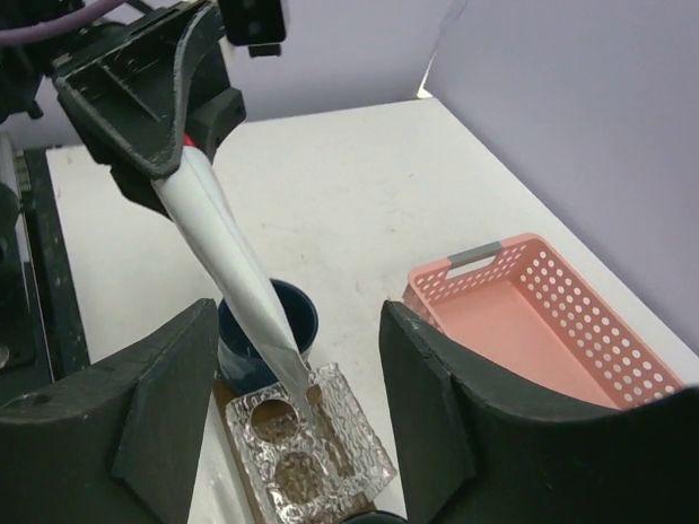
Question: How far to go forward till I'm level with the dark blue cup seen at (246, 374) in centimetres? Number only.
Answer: 11.3

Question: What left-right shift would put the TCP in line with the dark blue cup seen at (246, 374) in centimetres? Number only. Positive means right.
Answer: -5.1

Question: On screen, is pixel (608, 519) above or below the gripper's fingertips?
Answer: below

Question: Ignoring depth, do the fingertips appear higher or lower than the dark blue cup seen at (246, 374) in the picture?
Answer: higher

